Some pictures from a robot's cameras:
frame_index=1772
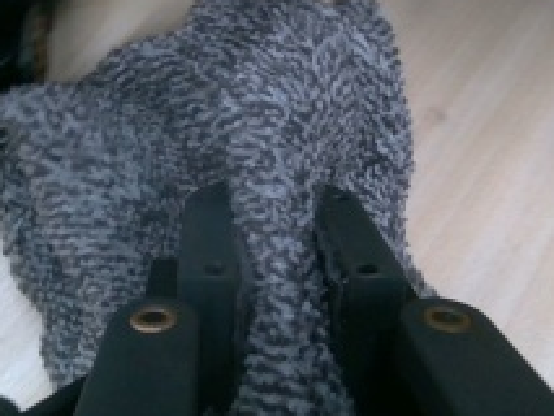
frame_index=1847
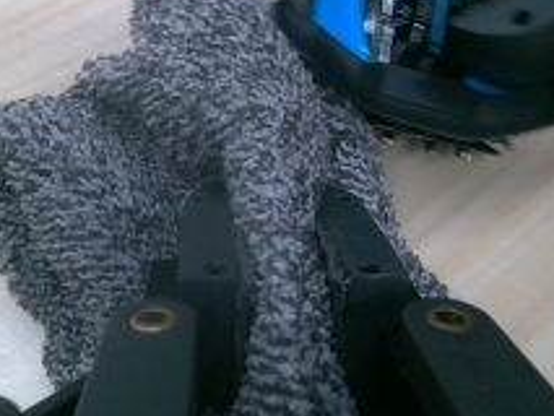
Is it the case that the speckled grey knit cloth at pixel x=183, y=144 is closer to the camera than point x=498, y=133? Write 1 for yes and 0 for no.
1
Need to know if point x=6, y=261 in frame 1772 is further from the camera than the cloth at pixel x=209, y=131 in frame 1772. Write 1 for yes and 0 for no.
1
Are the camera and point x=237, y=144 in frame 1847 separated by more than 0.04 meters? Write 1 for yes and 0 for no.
1
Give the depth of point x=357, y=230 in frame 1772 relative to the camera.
I'd estimate 0.078 meters.
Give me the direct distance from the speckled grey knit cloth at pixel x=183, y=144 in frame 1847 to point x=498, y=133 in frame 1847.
It's about 0.063 meters.
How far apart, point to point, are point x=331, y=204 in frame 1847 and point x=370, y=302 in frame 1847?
Estimated: 0.020 meters.
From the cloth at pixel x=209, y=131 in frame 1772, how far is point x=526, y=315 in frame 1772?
Approximately 0.103 meters.
